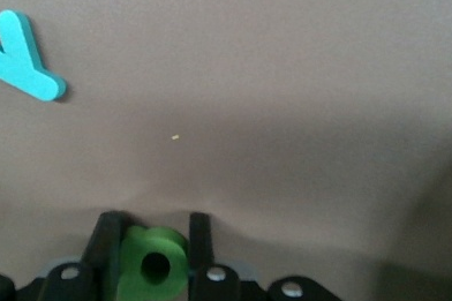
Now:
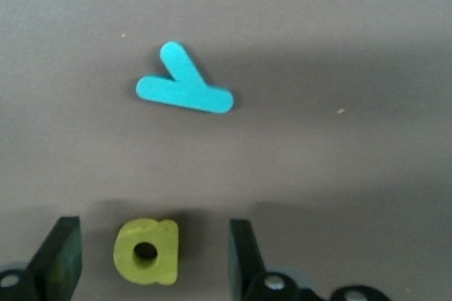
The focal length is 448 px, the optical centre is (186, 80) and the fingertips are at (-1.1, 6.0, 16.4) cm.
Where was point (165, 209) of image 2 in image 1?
out of view
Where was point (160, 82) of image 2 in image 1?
out of view
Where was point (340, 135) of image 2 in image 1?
[168, 162]
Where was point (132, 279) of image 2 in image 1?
out of view
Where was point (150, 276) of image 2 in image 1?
out of view
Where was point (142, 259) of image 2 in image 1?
out of view
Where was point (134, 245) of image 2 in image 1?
out of view
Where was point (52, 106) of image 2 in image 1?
out of view
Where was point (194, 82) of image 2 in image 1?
[22, 59]
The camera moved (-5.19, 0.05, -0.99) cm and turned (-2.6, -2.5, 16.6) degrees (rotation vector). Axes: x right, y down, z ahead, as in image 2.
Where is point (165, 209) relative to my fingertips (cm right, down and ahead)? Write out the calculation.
In image 1: out of view, so can't triangulate
Depth ≈ 17.8 cm
Right of the camera = (x - centre x) * depth / focal length = (165 - 186) * 17.8 / 448 = -0.8 cm
Down from the camera = (y - centre y) * depth / focal length = (209 - 80) * 17.8 / 448 = 5.1 cm
Offset = (right, down, depth) - fingertips = (-0.8, 5.1, 17.8) - (-1.1, 6.0, 16.4) = (0.3, -0.9, 1.4) cm
Between the fingers? no
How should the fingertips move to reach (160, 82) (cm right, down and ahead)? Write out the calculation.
In image 1: out of view, so can't triangulate
Depth ≈ 16.2 cm
Right of the camera = (x - centre x) * depth / focal length = (160 - 186) * 16.2 / 448 = -0.9 cm
Down from the camera = (y - centre y) * depth / focal length = (82 - 80) * 16.2 / 448 = 0.1 cm
Offset = (right, down, depth) - fingertips = (-0.9, 0.1, 16.2) - (-1.1, 6.0, 16.4) = (0.2, -5.9, -0.2) cm
Between the fingers? no
